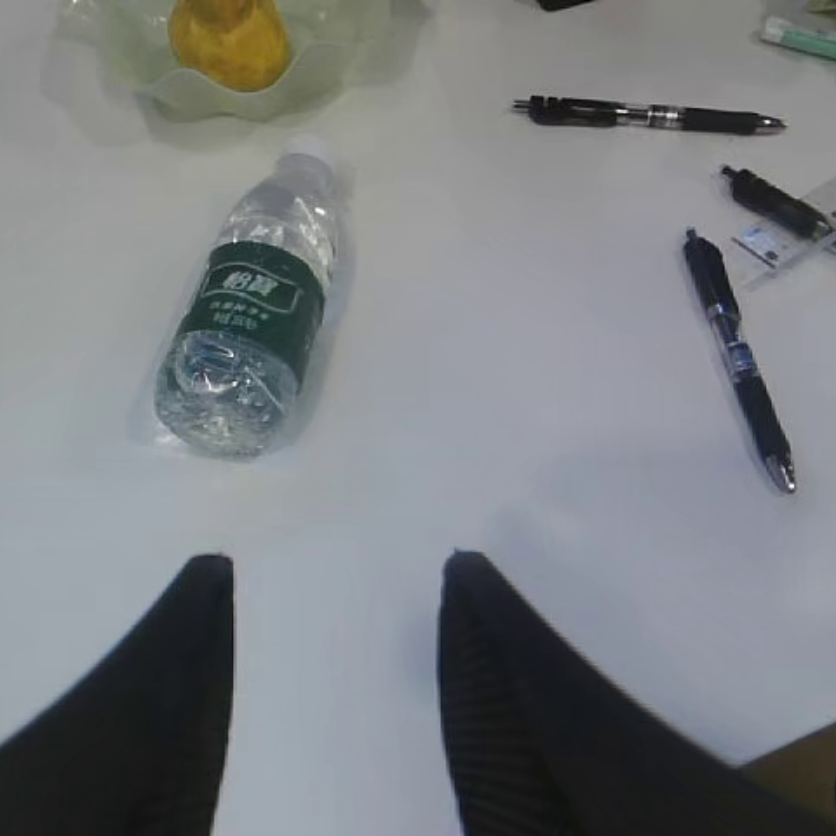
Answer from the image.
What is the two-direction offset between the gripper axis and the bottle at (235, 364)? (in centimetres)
left 3.9 centimetres, down 4.7 centimetres
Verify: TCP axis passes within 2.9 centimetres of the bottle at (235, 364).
no
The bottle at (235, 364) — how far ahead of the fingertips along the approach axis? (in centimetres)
about 24.0 centimetres
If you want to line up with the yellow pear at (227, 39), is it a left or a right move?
left
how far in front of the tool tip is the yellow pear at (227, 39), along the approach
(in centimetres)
about 43.4 centimetres
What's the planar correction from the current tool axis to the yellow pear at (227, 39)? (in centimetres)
left 5.8 centimetres, up 8.3 centimetres
